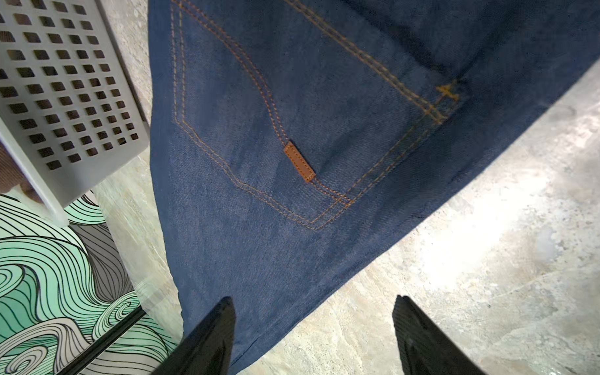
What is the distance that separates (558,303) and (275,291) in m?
0.209

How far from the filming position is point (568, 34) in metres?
0.073

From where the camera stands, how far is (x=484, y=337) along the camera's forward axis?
15.0 cm

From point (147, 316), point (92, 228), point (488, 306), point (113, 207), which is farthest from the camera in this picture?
point (147, 316)

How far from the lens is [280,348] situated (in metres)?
0.321

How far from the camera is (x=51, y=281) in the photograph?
56.3 centimetres

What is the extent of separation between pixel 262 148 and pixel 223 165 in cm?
5.0

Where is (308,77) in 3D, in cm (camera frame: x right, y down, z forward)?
(0.5, -5.8, 12.3)

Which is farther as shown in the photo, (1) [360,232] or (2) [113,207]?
(2) [113,207]

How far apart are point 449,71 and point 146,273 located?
2.131ft

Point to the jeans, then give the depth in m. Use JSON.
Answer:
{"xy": [262, 261], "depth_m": 0.221}

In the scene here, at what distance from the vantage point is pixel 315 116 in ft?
0.426

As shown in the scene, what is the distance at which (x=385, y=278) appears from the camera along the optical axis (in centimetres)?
17.2

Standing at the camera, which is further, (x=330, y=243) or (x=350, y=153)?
(x=330, y=243)

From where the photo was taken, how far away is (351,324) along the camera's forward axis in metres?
0.217

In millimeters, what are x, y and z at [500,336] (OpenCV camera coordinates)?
(134, 94, 144)

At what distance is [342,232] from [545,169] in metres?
0.109

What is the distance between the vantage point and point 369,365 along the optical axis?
0.231 m
